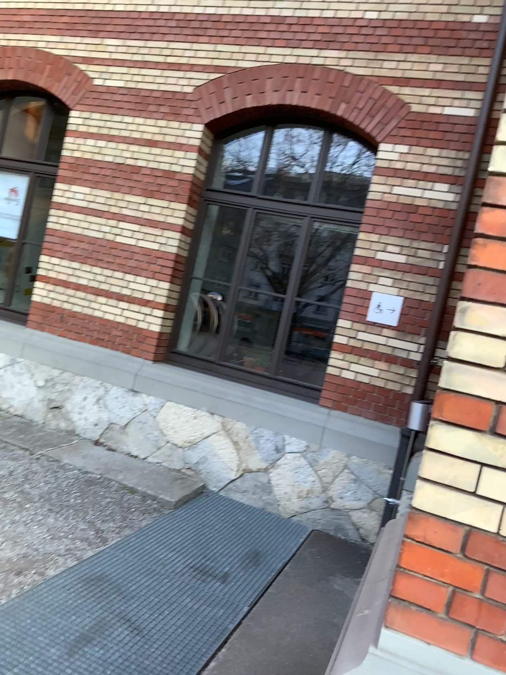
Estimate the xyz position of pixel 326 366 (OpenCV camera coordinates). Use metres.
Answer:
(0.65, 0.32, 4.89)

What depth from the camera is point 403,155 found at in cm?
475

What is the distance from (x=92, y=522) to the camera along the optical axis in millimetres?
3846

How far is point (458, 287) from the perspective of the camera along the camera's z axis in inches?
175

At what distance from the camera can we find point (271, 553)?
3957 mm

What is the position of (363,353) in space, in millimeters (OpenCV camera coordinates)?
(956, 198, 4797)

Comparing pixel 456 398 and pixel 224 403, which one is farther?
pixel 224 403

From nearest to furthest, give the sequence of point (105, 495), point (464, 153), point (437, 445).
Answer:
point (437, 445) → point (105, 495) → point (464, 153)

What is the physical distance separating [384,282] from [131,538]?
2.83 metres

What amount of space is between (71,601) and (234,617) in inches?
34.1

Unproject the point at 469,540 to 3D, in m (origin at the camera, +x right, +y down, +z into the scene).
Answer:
(0.48, 0.46, 1.23)

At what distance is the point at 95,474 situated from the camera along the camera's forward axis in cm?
462

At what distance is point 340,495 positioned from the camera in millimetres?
4742

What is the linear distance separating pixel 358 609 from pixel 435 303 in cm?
345

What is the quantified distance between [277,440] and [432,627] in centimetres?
365

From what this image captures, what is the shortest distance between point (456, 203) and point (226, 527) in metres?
3.15

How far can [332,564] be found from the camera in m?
3.91

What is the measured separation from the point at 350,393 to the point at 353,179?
186cm

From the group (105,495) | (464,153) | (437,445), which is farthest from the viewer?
(464,153)

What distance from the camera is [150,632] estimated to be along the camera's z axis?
2.74 meters

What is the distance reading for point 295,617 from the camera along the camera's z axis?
3.12m

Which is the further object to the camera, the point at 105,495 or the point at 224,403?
the point at 224,403
